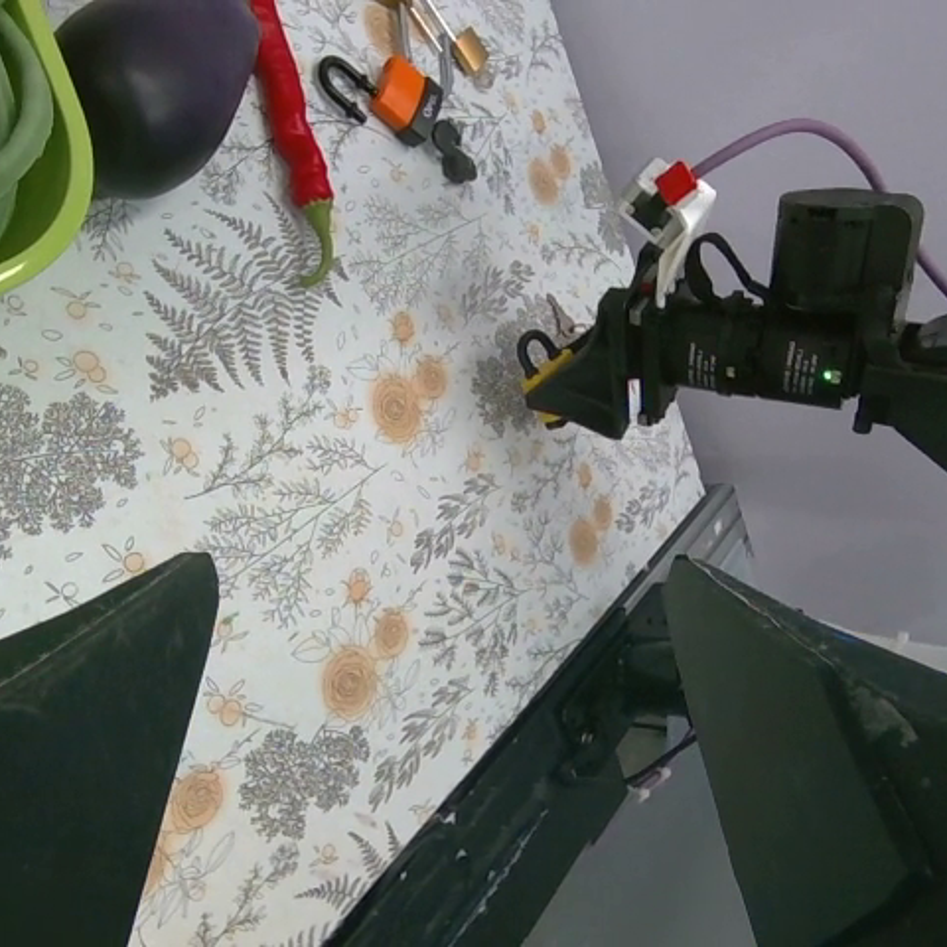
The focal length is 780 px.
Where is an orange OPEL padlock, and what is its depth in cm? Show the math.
Pixel: (405, 97)
Endpoints: (321, 62), (437, 115)
Size in pixels = √((437 − 321)² + (115 − 62)²) = 128 px
Actual size ≈ 8.4 cm
Distance from the camera = focal length × actual size / size in pixels = 780 × 8.4 / 128 = 51.2 cm
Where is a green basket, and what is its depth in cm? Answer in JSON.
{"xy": [54, 198], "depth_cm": 28.0}
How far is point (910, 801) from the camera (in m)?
0.07
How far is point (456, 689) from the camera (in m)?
0.51
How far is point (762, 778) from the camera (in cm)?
10.7
